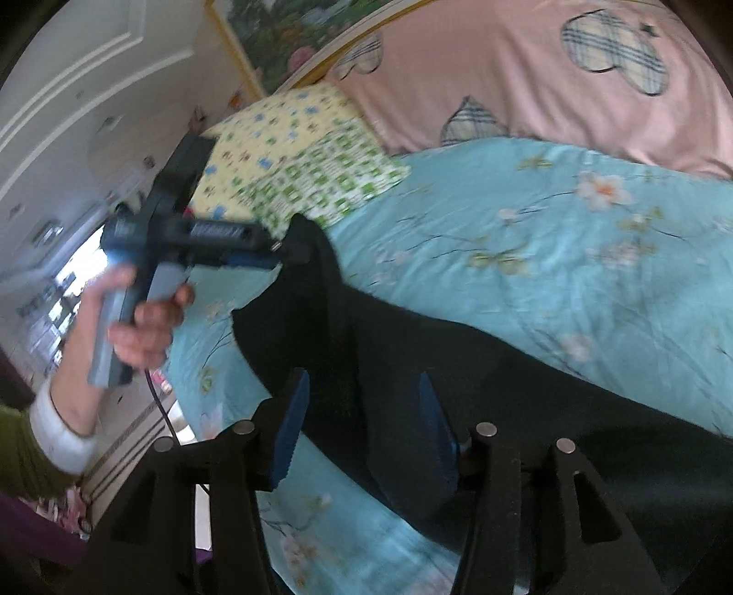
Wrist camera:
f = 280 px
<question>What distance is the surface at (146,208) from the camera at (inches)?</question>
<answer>The depth of the surface at (146,208) is 6.0 inches.</answer>
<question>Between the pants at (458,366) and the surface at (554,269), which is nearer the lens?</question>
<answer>When the surface at (554,269) and the pants at (458,366) are compared by distance to the camera, the closer is the pants at (458,366).</answer>
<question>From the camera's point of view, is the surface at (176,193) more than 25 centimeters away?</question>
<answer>no</answer>
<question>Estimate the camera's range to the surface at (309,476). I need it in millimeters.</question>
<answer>The camera is separated from the surface at (309,476) by 197 millimeters.</answer>
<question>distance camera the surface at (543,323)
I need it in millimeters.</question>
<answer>The estimated depth of the surface at (543,323) from the camera is 216 millimeters.</answer>
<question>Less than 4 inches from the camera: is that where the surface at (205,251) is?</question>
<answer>no</answer>
